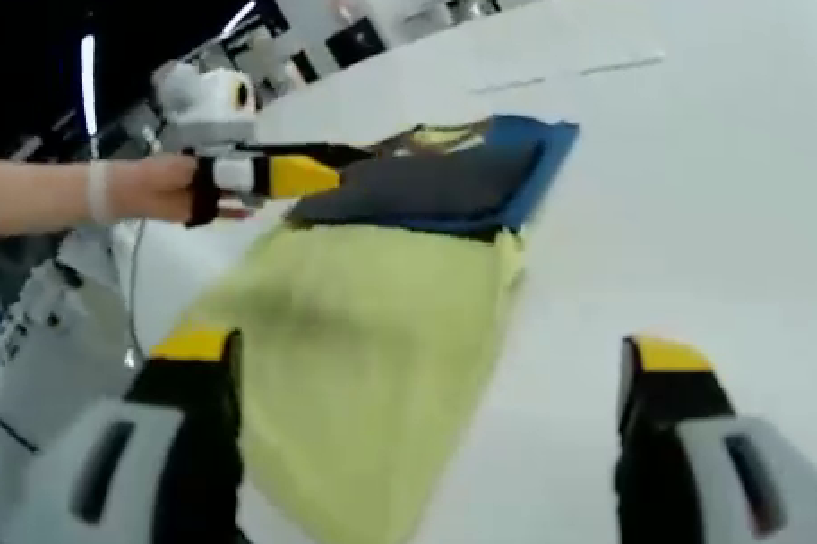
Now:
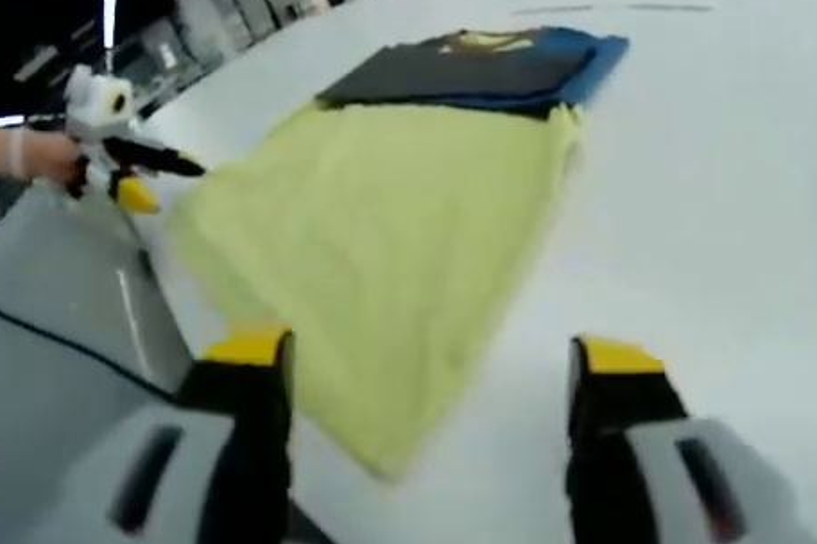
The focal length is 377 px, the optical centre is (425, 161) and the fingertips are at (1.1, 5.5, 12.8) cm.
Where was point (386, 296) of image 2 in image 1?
[353, 427]
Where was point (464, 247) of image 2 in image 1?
[419, 386]
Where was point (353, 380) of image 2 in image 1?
[329, 494]
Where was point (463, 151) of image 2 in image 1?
[417, 283]
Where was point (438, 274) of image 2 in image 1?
[397, 409]
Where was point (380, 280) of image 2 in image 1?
[347, 411]
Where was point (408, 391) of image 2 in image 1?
[374, 505]
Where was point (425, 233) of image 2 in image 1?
[385, 372]
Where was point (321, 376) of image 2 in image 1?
[301, 490]
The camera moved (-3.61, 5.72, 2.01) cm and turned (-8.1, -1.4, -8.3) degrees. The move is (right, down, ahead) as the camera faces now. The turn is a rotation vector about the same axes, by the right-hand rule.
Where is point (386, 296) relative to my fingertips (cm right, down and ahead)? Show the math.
Same point in image 1: (353, 427)
Lens distortion: too large to triangulate
Depth ≈ 17.9 cm
Right of the camera ≈ -2.0 cm
Down from the camera ≈ 6.7 cm
Offset = (right, down, depth) − fingertips = (-2.0, 6.7, 17.9) − (1.1, 5.5, 12.8) = (-3.1, 1.2, 5.1) cm
Would the fingertips close on that exact spot? no
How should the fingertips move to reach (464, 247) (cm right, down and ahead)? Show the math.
Same point in image 1: (419, 386)
Lens distortion: too large to triangulate
Depth ≈ 18.9 cm
Right of the camera = (x − centre x) × depth ÷ focal length = (464 − 425) × 18.9 ÷ 377 = 2.0 cm
Down from the camera = (y − centre y) × depth ÷ focal length = (247 − 161) × 18.9 ÷ 377 = 4.3 cm
Offset = (right, down, depth) − fingertips = (2.0, 4.3, 18.9) − (1.1, 5.5, 12.8) = (0.9, -1.2, 6.1) cm
Would the fingertips close on that exact spot? no
